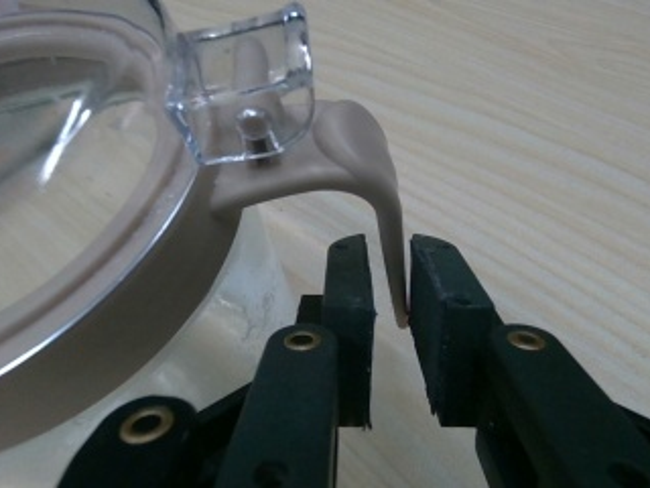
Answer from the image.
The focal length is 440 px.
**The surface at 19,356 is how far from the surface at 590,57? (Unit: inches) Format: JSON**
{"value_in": 9.7}

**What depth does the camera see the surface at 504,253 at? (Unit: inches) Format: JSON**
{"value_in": 6.0}

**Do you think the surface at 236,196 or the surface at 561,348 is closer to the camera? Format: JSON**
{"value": "surface at 561,348"}

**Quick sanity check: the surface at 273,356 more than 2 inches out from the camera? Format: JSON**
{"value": true}

